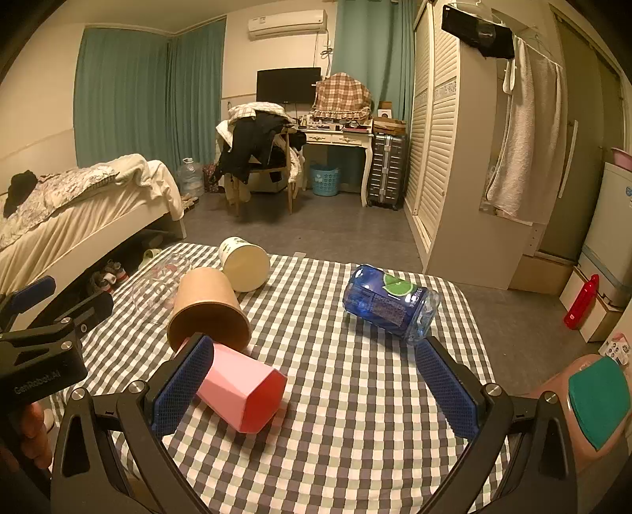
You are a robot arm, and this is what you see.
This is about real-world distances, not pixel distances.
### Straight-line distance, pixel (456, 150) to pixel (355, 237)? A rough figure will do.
1.0m

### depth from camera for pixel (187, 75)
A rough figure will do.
2.3m

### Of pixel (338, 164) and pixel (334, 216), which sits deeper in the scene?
pixel (338, 164)

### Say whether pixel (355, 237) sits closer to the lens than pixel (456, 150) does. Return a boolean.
false

